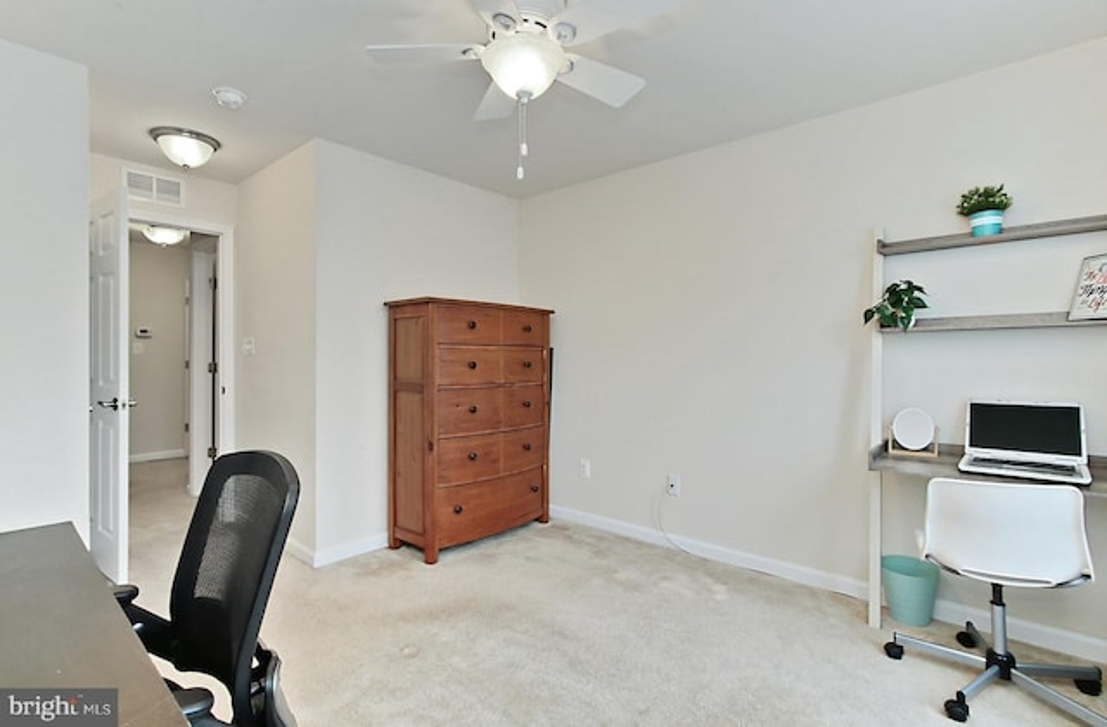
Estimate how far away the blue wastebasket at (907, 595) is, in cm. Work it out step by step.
Endpoints: (909, 555), (910, 626)
Real size: about 31.7 cm
Size in pixels = sqrt((910 - 909)^2 + (626 - 555)^2) = 71 px
Focal length: about 550 px
Depth = focal length * real size / size in pixels = 550 * 31.7 / 71 = 245.6 cm
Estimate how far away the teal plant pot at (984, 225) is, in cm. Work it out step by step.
Endpoints: (969, 223), (1003, 223)
Real size: about 14.3 cm
Size in pixels = 1003 - 969 = 34 px
Depth = focal length * real size / size in pixels = 550 * 14.3 / 34 = 231.3 cm
